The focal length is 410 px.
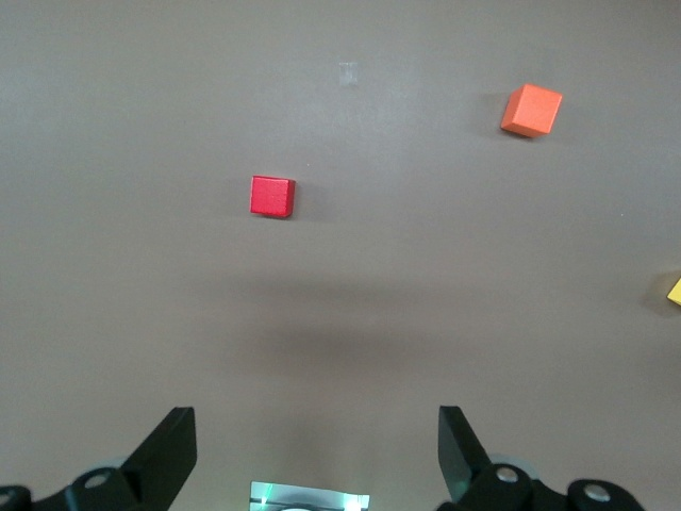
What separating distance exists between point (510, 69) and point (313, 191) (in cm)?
30.8

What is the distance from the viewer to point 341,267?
23.78 inches

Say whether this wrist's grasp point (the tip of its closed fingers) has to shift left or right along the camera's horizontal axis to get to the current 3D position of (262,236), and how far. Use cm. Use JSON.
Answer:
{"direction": "left", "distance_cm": 10.8}

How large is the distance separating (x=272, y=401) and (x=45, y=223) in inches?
17.14

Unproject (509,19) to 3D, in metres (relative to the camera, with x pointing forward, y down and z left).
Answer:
(0.530, -0.312, -0.215)

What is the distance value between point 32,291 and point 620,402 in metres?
0.922

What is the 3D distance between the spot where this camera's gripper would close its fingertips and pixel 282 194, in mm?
410

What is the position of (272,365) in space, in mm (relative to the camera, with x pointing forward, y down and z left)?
(638, 163, 110)

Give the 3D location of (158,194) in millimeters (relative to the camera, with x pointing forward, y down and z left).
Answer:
(593, -95, 268)

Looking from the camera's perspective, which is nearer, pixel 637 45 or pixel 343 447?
pixel 637 45

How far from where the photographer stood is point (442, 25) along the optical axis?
0.535m

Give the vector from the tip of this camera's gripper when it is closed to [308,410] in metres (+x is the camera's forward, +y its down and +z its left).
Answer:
(0.486, 0.175, 0.046)

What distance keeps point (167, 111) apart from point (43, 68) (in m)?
0.179

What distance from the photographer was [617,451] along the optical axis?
25.39 inches

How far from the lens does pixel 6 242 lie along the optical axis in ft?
2.018

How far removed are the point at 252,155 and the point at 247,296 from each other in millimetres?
205

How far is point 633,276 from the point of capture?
1.935 feet

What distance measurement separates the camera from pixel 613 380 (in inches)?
24.49

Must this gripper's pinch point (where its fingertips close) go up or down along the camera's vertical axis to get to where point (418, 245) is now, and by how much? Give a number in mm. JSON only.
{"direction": "up", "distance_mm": 83}

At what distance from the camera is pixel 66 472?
0.691 meters

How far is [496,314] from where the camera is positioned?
1.997 ft

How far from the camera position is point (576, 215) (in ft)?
1.890

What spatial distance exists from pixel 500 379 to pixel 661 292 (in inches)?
10.31

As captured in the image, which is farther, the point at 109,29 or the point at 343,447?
the point at 343,447

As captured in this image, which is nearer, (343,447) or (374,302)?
(374,302)
